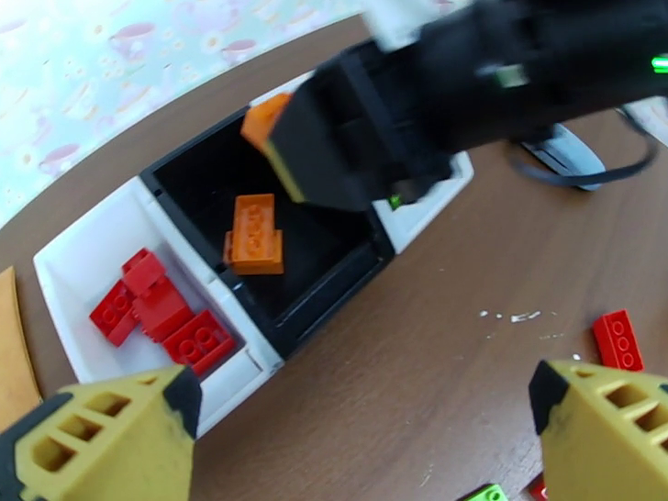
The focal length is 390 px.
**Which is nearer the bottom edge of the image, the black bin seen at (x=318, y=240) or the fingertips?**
the fingertips

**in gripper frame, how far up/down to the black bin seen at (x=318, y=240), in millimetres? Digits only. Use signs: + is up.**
-95

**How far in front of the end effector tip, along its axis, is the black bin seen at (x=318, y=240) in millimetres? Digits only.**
230

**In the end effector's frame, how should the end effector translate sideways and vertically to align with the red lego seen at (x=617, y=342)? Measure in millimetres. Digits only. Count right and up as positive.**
[227, -139]

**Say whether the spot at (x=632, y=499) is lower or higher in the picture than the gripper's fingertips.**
lower

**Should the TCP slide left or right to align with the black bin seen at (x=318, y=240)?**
left

